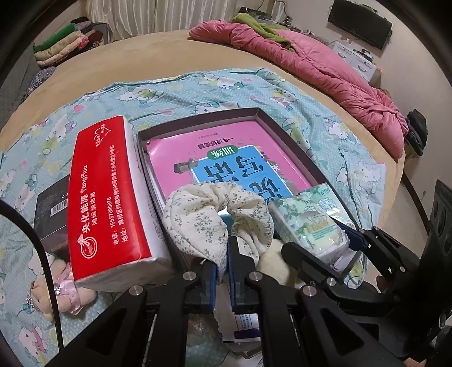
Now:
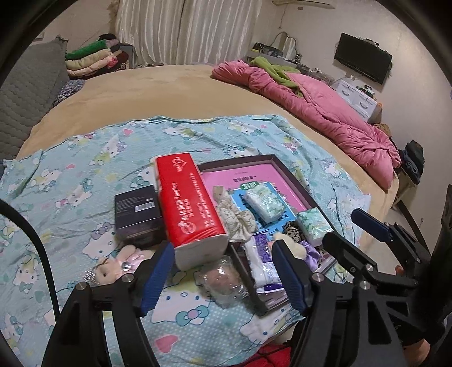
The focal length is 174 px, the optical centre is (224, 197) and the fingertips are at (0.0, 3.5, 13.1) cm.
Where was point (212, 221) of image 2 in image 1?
[125, 232]
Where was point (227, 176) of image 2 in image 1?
[188, 141]
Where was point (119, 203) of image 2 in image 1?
[40, 204]
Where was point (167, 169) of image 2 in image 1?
[84, 146]
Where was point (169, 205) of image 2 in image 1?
[72, 206]
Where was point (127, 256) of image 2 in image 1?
[58, 275]
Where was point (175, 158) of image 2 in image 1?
[100, 127]
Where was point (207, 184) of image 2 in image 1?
[152, 158]
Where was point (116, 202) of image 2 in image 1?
[38, 204]
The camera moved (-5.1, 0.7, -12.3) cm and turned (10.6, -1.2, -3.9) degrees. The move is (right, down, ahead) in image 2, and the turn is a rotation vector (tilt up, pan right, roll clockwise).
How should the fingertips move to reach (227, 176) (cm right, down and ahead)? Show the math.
Match in image 1: (188, 141)
Lens distortion: small
Corrected for the turn = (188, 141) rotated by (-10.6, 1.2, 3.9) degrees = (196, 173)
Parallax in x = 196 - 227 = -31 px
Pixels from centre = 196 - 224 = -28 px
Depth = (focal length * move right - pixels from centre * move ahead) / parallax = (174 * (-5.1) - (-28) * (-12.3)) / (-31) = (-887.4 - 344.4) / (-31) = -1231.8 / (-31) = 39.7 cm
Right of the camera = (x - centre x) * depth / focal length = (227 - 224) * 39.7 / 174 = 0.7 cm
Down from the camera = (y - centre y) * depth / focal length = (176 - 197) * 39.7 / 174 = -4.8 cm
From the fingertips = (right, down, depth) - fingertips = (0.7, -4.8, 39.7) - (0.0, 3.5, 13.1) = (0.7, -8.3, 26.6) cm
Between the fingers? no
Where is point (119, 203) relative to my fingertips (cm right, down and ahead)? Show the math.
Match in image 1: (40, 204)
Lens distortion: too large to triangulate
Estimated depth ≈ 24.2 cm
Right of the camera ≈ -16.8 cm
Down from the camera ≈ 0.9 cm
From the fingertips = (right, down, depth) - fingertips = (-16.8, 0.9, 24.2) - (0.0, 3.5, 13.1) = (-16.8, -2.6, 11.1) cm
Between the fingers? no
